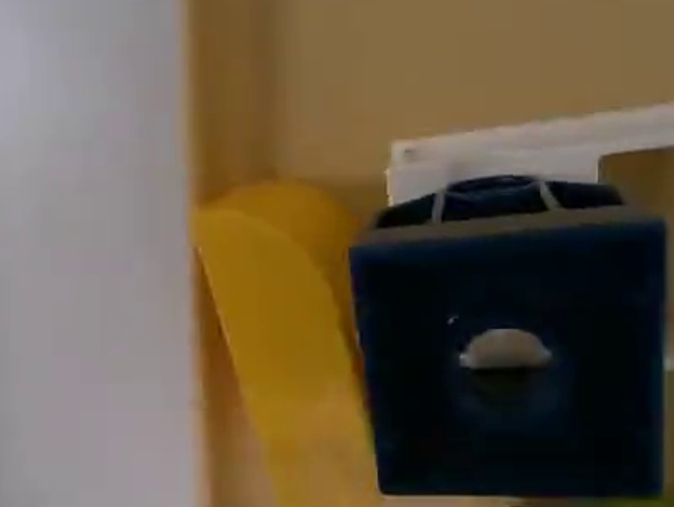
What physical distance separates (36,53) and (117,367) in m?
0.071

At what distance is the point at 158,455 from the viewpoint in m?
0.156

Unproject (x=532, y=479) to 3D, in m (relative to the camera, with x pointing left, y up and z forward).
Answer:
(-0.030, -0.034, 0.101)

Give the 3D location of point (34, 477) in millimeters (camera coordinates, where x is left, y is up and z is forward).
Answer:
(80, -59, 165)

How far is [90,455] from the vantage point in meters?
0.159

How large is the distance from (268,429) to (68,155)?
0.072 m

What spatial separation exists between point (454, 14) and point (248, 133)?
1.66 inches

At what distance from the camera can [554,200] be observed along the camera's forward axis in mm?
102

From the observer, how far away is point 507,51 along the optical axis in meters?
0.117

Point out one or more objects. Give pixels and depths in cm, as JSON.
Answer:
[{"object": "dark blue block", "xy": [515, 362], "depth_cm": 9.9}]

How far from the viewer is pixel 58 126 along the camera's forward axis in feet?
0.454

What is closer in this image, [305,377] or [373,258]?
[373,258]

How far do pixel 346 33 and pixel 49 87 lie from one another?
0.064 metres

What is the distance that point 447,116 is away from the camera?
0.121m

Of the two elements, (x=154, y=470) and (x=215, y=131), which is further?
(x=154, y=470)

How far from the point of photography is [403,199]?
117 millimetres

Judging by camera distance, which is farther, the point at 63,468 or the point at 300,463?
the point at 63,468

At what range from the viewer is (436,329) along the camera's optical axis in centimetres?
10.0
